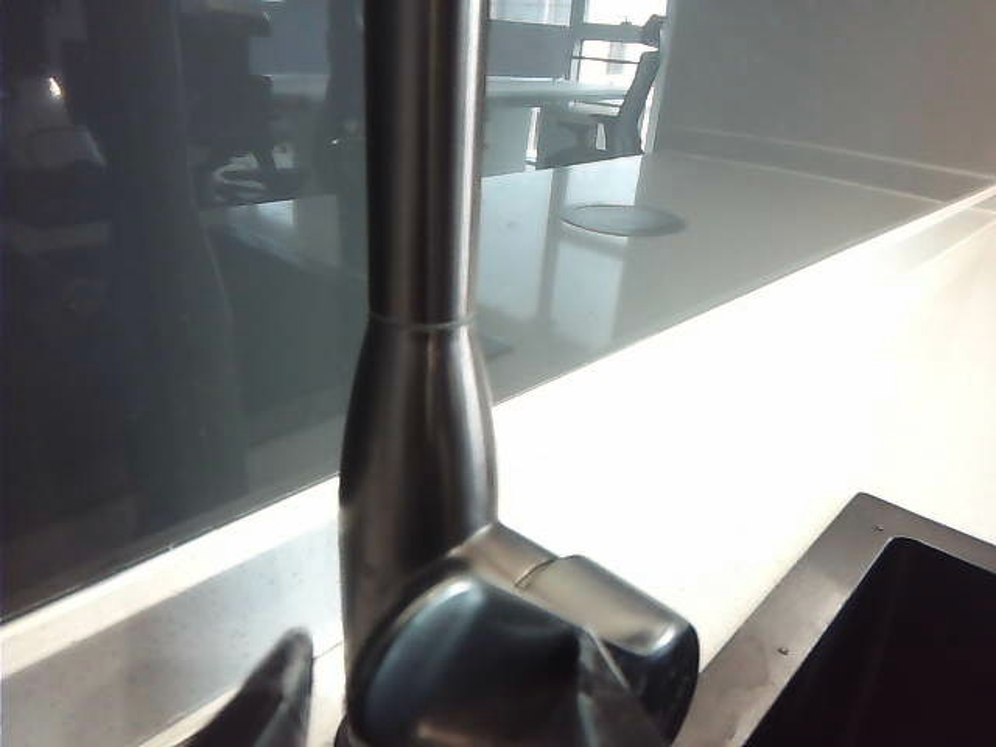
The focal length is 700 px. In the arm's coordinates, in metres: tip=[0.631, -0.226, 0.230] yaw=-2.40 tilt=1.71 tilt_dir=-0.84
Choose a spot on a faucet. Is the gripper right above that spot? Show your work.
Faucet: at (419, 313)
Going straight down, the gripper lands at: (442, 658)
Gap right in the picture ≈ -0.011 m
Gap up in the picture ≈ 0.077 m
Picture right, in the arm's axes = (cos(yaw), sin(yaw)) = (cos(-2.40), sin(-2.40)) = (-0.737, -0.675)
Picture up, in the arm's axes = (-sin(yaw), cos(yaw)) = (0.675, -0.737)
Move = gap right × picture right + gap up × picture up = -0.011 × (-0.737, -0.675) + 0.077 × (0.675, -0.737) = (0.060, -0.049) m
Goal = tip + move = (0.631, -0.226) + (0.060, -0.049) = (0.691, -0.275) m
Length of the move = √(0.060² + (-0.049)²) = 0.077 m
Lined up (within 0.02 m)? 0.077 ≥ 0.02, so no
